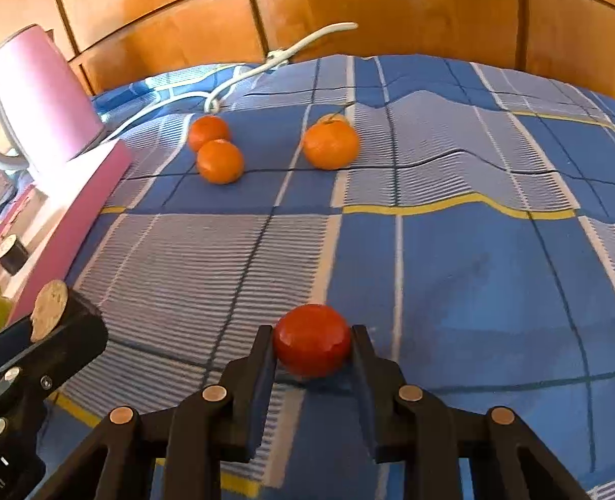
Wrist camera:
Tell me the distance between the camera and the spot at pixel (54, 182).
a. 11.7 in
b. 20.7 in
a.
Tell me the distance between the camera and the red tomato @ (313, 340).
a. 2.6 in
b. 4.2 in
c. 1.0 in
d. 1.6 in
b.
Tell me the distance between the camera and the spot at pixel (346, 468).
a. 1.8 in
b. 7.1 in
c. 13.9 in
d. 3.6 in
d.
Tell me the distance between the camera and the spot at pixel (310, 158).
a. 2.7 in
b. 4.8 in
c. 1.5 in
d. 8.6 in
d.
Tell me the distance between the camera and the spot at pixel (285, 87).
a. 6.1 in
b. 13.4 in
b.
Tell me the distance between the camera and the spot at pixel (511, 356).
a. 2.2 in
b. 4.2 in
b.
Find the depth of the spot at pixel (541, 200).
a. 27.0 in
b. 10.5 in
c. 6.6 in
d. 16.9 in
c.
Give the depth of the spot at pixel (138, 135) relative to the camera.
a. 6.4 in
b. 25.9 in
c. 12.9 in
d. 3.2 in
c.
